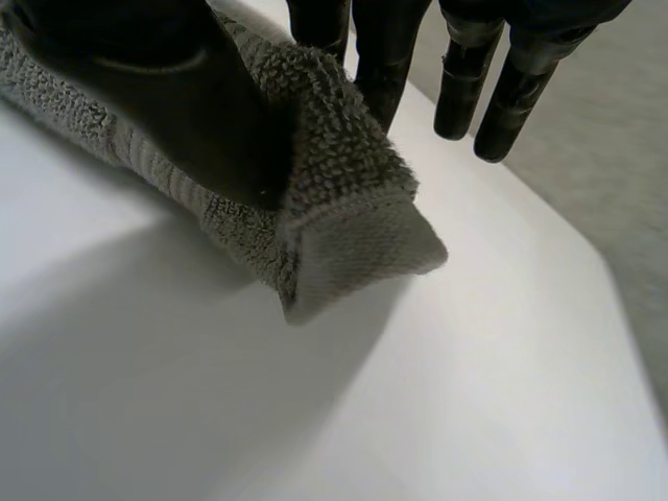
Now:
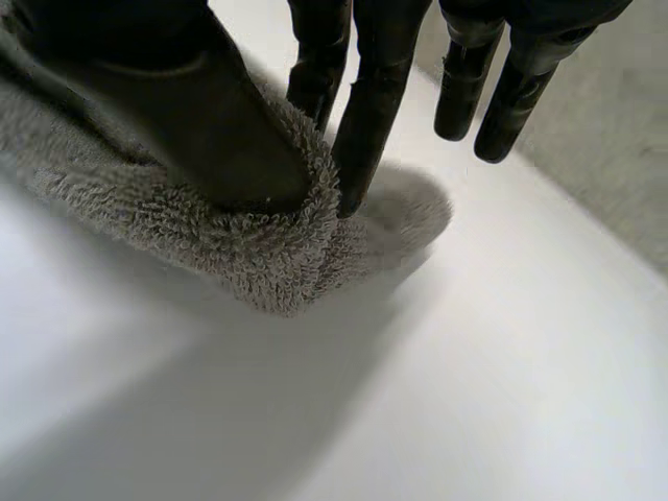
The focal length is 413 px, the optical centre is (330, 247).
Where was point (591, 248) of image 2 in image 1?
[481, 177]
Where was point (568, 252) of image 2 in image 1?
[457, 177]
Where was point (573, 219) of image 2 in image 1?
[465, 149]
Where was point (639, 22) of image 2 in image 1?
out of view
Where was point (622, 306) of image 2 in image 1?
[510, 230]
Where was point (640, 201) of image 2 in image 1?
[528, 131]
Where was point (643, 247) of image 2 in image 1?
[532, 178]
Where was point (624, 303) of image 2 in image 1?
[512, 228]
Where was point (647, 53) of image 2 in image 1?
out of view
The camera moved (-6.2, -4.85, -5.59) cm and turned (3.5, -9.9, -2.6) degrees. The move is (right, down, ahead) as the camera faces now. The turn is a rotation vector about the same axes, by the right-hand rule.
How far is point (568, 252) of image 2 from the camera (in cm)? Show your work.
Same point in image 1: (457, 177)
Lens distortion: small
With the camera's turn undone = (457, 177) rotated by (-3.5, 9.9, 2.6) degrees = (542, 207)
Shift in y = 207 - 252 = -45 px
Pixels from centre = 207 - 247 = -40 px
Depth = (focal length * move down - pixels from centre * move ahead) / shift = (413 * (-4.85) - (-40) * (-5.59)) / (-45) = (-2003.05 - 223.6) / (-45) = -2226.65 / (-45) = 49.5 cm
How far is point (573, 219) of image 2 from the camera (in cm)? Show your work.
Same point in image 1: (465, 149)
Lens distortion: small
With the camera's turn undone = (465, 149) rotated by (-3.5, 9.9, 2.6) degrees = (551, 177)
Shift in y = 177 - 219 = -42 px
Pixels from centre = 177 - 247 = -70 px
Depth = (focal length * move down - pixels from centre * move ahead) / shift = (413 * (-4.85) - (-70) * (-5.59)) / (-42) = (-2003.05 - 391.3) / (-42) = -2394.35 / (-42) = 57.0 cm
